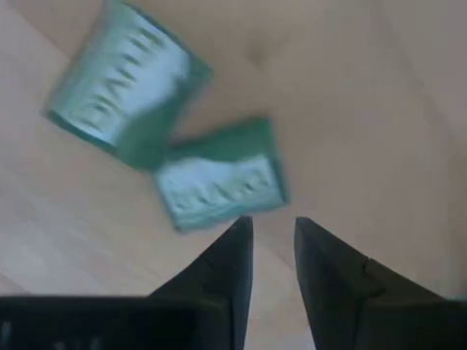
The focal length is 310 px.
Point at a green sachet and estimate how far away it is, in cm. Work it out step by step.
Pixel: (131, 82)
Edge pixels: (97, 145), (163, 28)
Size in the image = sqrt((163 - 97)^2 + (145 - 28)^2) = 134 px
True size ≈ 5.0 cm
Distance = focal length * true size / size in the image = 310 * 5.0 / 134 = 11.6 cm
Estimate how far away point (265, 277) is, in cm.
15.8
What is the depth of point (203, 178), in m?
0.128
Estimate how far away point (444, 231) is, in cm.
15.8
